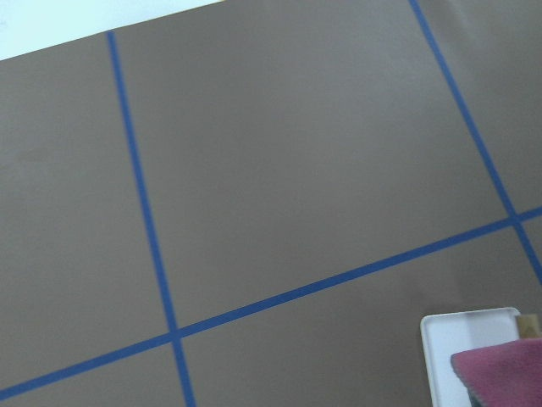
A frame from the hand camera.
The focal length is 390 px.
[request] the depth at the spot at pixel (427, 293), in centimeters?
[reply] 43 centimeters
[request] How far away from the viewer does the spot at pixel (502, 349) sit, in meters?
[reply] 0.30 meters
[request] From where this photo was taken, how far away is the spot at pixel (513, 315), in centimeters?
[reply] 42 centimeters
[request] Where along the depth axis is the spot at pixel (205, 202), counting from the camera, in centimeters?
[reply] 45 centimeters
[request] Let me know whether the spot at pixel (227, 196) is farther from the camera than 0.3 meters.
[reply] yes
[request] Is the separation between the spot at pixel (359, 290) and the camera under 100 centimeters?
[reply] yes
